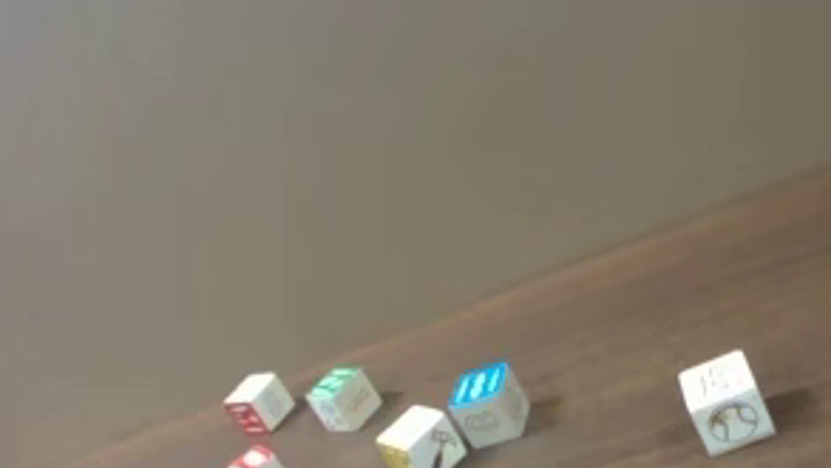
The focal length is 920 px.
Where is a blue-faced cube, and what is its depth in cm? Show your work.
Location: (489, 404)
Endpoints: (472, 373), (506, 441)
Size in pixels = sqrt((506 - 472)^2 + (441 - 373)^2) = 76 px
True size: about 4.0 cm
Depth = focal length * true size / size in pixels = 920 * 4.0 / 76 = 48.4 cm
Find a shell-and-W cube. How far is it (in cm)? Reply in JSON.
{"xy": [418, 443], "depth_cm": 47.1}
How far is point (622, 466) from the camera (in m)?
0.421
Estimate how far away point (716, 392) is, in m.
0.387
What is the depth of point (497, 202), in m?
0.632
